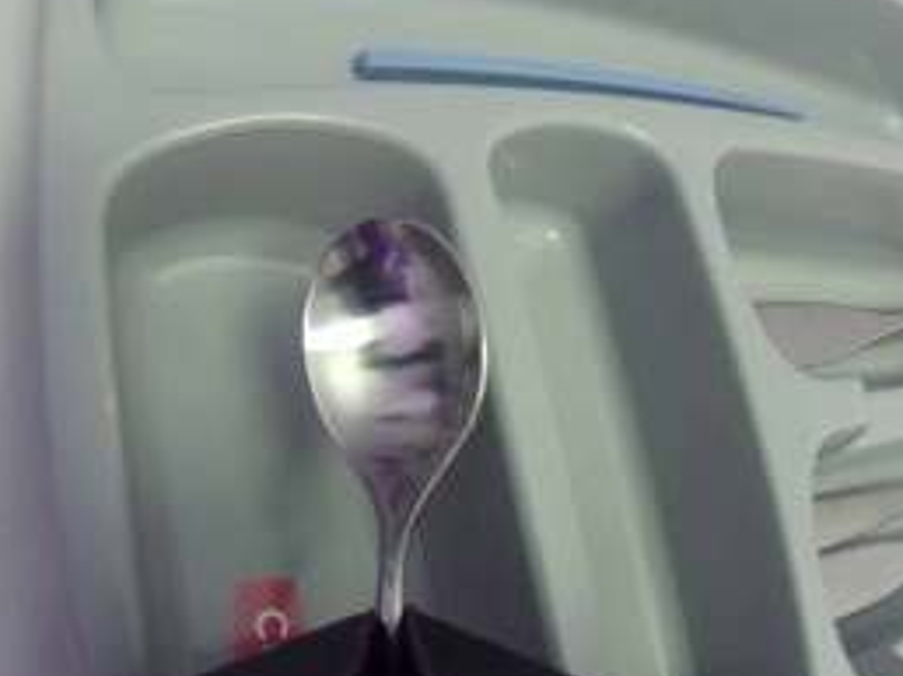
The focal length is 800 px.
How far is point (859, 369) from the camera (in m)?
0.219
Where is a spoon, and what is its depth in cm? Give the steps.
Position in the image: (397, 338)
Endpoints: (332, 437), (479, 393)
Apparent span = √((479 - 332)² + (437 - 393)²) = 153 px
True span ≈ 2.1 cm
Distance from the camera = focal length · true span / apparent span = 800 · 2.1 / 153 = 11.0 cm
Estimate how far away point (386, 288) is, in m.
0.111
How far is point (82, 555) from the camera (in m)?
0.102
